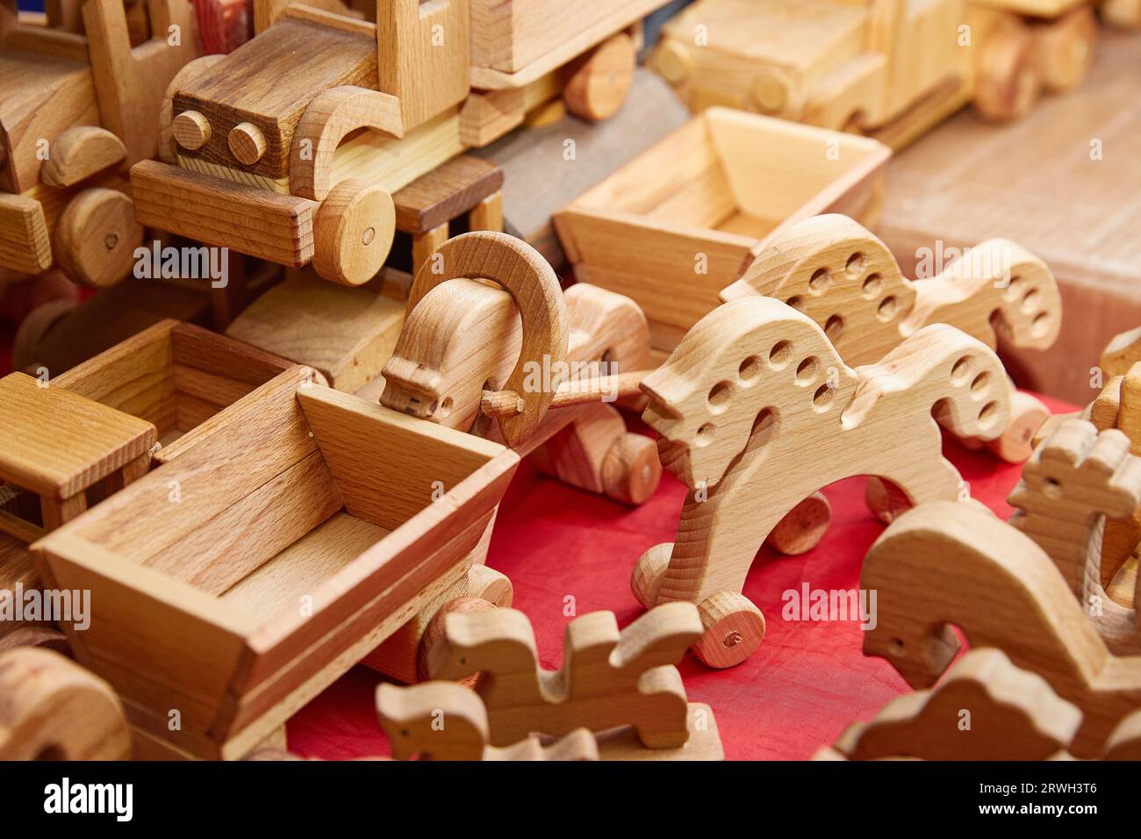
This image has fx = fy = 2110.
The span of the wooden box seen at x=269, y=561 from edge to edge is 10.0 cm.
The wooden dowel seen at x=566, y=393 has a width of 0.9 cm.
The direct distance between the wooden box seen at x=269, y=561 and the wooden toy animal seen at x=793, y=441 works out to 21.2 cm.
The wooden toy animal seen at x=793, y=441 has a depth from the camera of 81.0 cm.
